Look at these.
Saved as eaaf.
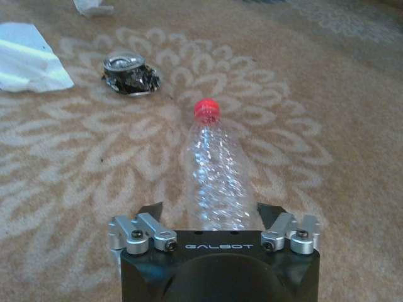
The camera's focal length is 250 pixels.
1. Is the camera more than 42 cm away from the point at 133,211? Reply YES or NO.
NO
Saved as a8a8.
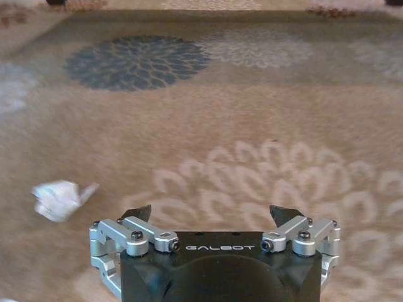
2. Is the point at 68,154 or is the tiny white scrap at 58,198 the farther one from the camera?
The point at 68,154
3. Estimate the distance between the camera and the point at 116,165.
37.1 cm
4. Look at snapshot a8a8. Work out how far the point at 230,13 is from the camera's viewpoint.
104.1 cm
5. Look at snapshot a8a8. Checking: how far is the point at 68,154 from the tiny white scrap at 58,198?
11.5 cm
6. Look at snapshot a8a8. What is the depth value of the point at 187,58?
67.3 cm
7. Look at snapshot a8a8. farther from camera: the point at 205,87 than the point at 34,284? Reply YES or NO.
YES
